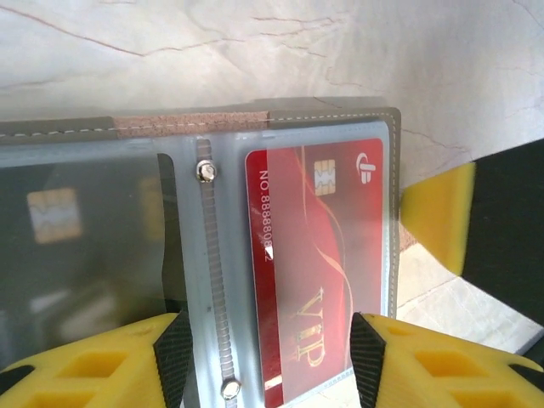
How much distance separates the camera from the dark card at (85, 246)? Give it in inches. 3.1 in.
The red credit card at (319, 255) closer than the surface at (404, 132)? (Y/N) Y.
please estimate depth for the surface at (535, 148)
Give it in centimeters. 8.5 cm.
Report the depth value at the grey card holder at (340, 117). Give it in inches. 4.8 in.
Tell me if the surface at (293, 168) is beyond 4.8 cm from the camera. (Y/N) Y.
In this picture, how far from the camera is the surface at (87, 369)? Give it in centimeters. 6.8 cm.
